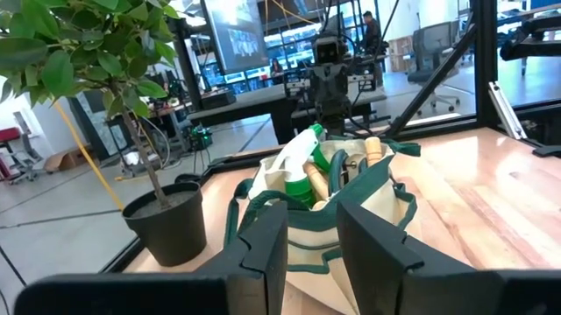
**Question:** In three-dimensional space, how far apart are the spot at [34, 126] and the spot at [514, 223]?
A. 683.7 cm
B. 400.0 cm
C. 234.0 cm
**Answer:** A.

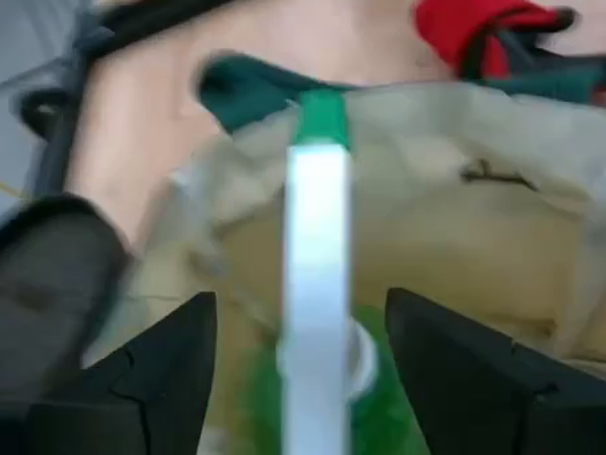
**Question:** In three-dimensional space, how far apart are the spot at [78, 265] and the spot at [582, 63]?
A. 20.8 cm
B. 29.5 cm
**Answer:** B.

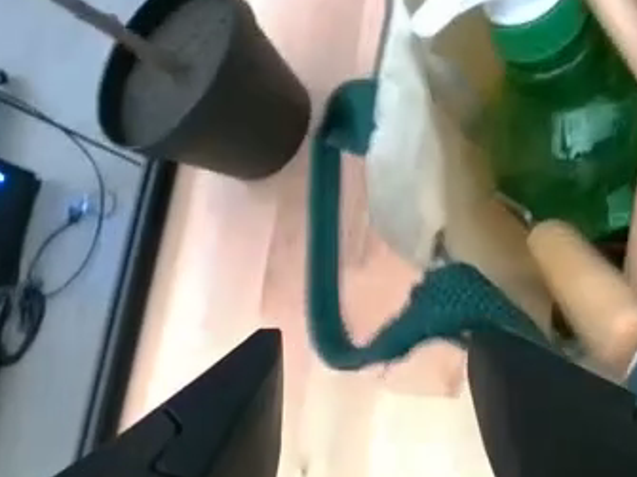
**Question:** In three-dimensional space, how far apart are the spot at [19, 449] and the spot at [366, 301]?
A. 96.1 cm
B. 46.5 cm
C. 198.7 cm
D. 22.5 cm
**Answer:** C.

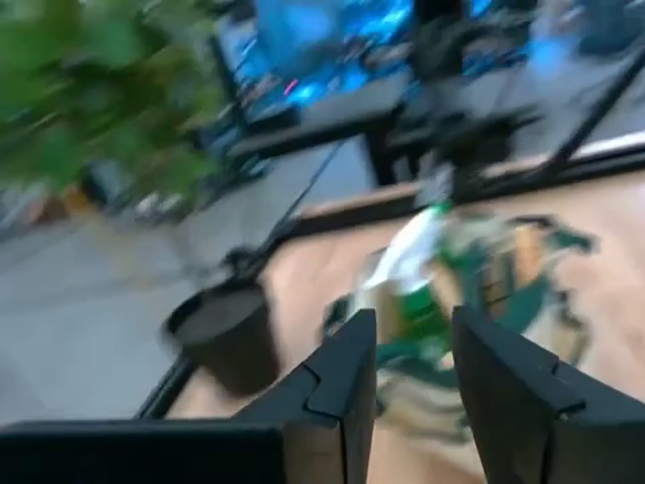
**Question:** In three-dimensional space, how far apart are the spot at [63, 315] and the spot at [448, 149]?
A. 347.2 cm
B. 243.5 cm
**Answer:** A.

